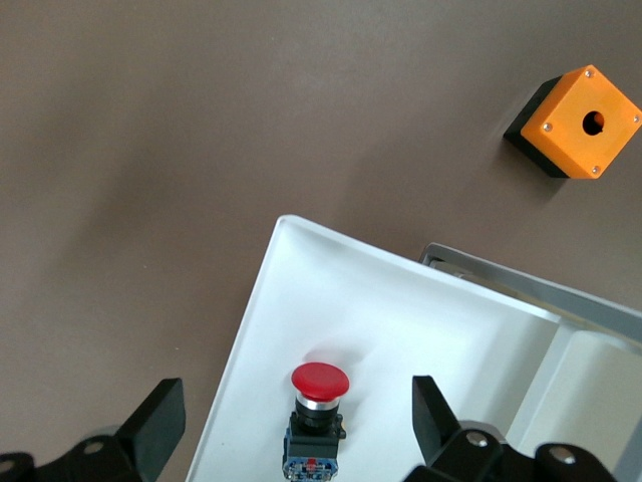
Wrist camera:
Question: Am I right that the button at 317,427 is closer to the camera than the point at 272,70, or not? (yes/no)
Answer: Yes.

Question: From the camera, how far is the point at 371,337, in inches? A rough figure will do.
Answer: 11 in.

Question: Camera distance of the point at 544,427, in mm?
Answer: Depth: 246 mm.

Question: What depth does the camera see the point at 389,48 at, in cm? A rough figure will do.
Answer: 39 cm.

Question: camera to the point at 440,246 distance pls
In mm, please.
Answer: 405 mm, roughly.

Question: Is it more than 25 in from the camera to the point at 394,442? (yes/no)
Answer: No.

